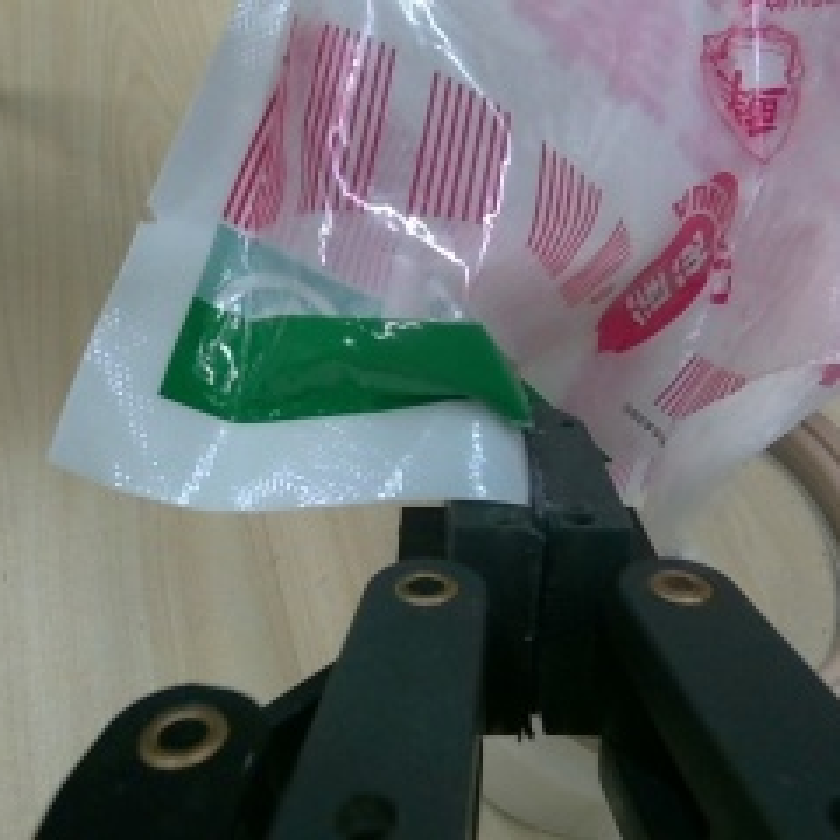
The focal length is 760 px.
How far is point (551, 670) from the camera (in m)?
0.083
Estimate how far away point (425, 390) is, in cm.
10.1
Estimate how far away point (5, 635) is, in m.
0.197
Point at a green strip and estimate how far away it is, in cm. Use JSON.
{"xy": [292, 365], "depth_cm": 9.7}
